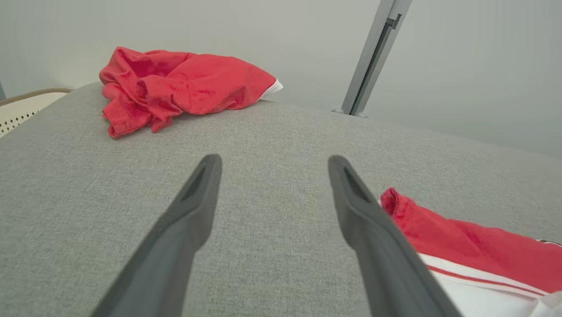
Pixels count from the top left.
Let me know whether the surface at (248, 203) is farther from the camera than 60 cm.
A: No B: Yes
A: No
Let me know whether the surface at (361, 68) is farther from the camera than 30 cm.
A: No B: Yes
B: Yes
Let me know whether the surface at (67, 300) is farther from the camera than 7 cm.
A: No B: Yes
B: Yes
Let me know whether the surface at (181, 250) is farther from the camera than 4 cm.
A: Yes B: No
A: Yes
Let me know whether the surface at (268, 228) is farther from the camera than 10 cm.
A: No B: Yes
B: Yes
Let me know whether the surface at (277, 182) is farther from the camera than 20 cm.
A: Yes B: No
A: Yes
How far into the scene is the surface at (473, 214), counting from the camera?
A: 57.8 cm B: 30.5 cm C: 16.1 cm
B: 30.5 cm
